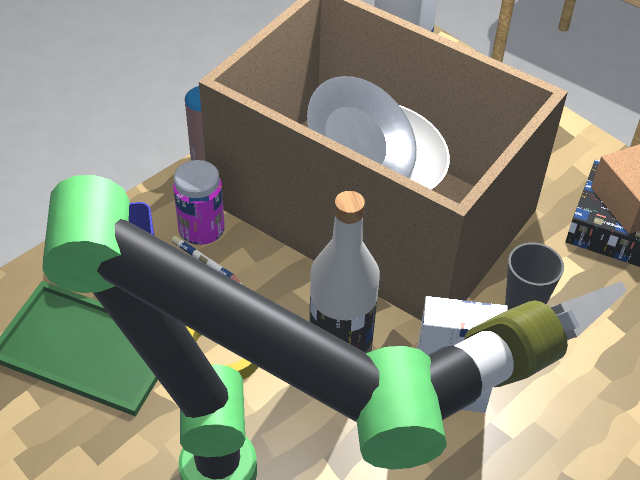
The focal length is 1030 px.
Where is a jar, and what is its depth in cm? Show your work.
Position in the image: (199, 202)
Endpoints: (195, 160), (202, 244)
Span in pixels = √((202 - 195)² + (244 - 160)²) = 84 px
Actual span ≈ 11.6 cm
Depth = focal length · actual span / span in pixels = 1030 · 11.6 / 84 = 142.2 cm
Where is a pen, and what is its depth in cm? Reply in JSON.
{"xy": [202, 257], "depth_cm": 136.2}
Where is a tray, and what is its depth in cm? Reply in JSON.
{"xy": [76, 349], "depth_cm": 127.1}
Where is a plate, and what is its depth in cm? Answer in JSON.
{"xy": [364, 122], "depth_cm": 137.6}
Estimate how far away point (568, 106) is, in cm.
253.3
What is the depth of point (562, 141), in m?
1.539
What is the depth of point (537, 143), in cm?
127.0
